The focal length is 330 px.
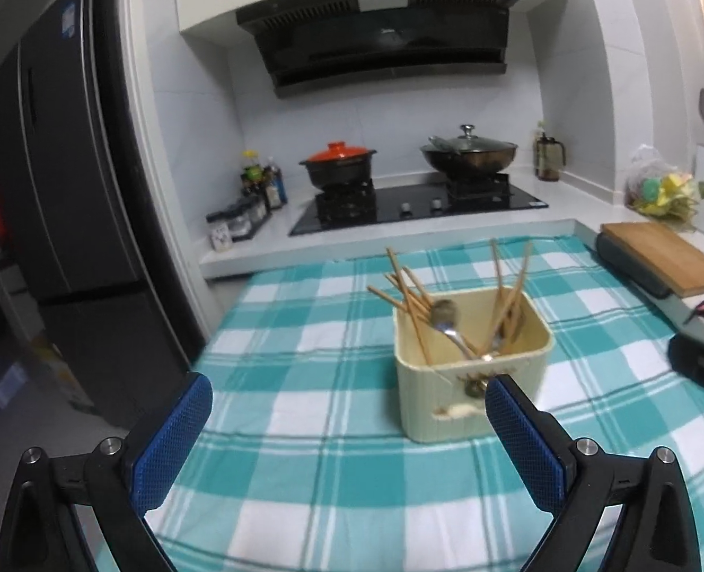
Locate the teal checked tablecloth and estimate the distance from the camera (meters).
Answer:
(328, 462), 0.336 meters

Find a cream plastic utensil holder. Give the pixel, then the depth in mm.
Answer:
(472, 377), 279 mm

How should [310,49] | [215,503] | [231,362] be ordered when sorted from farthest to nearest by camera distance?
[310,49] → [231,362] → [215,503]

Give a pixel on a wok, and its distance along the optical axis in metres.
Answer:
(469, 151), 0.814 metres

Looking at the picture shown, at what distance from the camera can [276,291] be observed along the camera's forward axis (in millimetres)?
728

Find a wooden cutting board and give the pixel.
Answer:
(667, 255)

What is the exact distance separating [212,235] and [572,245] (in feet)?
3.159

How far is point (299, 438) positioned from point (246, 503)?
0.357 feet

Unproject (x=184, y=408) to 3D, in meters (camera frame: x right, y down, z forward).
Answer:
(-0.051, 0.038, 0.086)

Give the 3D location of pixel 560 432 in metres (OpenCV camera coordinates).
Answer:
(0.058, 0.041, 0.071)

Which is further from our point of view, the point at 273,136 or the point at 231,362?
the point at 273,136

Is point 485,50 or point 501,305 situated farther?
point 485,50

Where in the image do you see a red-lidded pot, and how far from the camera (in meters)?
[339,165], 0.924 meters

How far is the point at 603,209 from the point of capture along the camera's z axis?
0.726 m

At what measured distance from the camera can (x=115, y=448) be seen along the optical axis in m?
0.061

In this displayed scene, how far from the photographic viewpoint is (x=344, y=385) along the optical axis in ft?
1.464

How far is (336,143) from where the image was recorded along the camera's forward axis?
3.157ft

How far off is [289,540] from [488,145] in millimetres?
1013

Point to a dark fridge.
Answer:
(58, 170)

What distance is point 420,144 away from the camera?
1.188m

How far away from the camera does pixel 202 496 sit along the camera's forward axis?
0.980ft

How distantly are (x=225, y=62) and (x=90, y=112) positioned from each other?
630 mm

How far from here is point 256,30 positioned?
77.5 centimetres
